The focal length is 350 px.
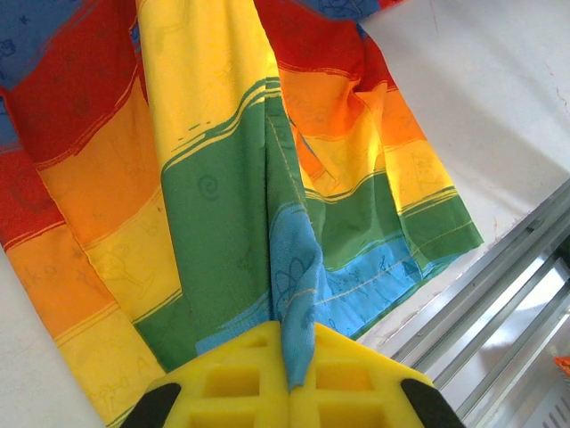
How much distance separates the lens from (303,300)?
0.076 meters

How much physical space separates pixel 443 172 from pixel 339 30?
0.163 meters

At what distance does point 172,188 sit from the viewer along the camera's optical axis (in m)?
0.115

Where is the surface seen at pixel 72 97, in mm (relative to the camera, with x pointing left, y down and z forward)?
(143, -78, 233)

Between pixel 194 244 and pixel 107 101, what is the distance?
0.588 feet

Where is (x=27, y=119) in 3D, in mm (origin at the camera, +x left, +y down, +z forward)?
(168, -61, 225)

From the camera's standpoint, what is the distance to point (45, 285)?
0.674 feet

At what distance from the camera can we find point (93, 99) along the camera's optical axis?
0.773 ft

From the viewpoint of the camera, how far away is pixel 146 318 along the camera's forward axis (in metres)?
0.212

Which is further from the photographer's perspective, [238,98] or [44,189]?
[44,189]

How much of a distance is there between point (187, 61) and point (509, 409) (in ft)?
1.158

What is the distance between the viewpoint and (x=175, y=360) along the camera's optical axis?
8.13 inches

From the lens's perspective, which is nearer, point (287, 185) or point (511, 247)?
point (287, 185)

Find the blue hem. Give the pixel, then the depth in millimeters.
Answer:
(297, 312), 75 millimeters

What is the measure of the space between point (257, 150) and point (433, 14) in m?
0.399

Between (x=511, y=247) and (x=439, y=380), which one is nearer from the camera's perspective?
(x=439, y=380)

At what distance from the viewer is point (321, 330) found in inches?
3.34

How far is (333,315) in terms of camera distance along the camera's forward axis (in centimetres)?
25.3
